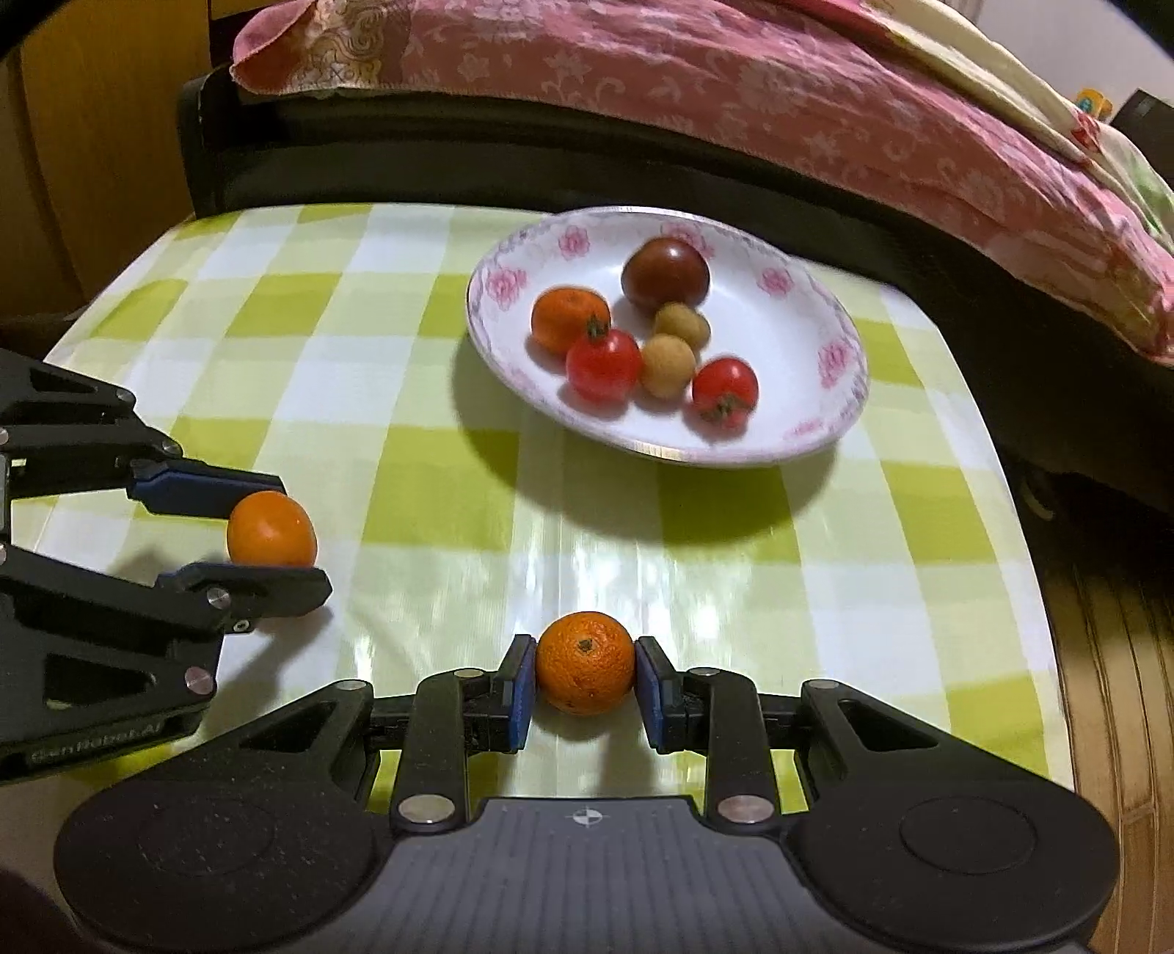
With respect to the pink flowered cover @ 760,78, where is the orange @ 585,664 in depth from the camera: farther or closer? Answer in JSON. Answer: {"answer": "closer"}
To reach where the orange @ 585,664 sits, must the dark red tomato @ 723,385 move closer to the camera or farther from the camera? Answer in JSON. Answer: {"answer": "closer"}
is the dark red tomato @ 723,385 more than 50 mm across
Answer in JSON. Answer: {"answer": false}
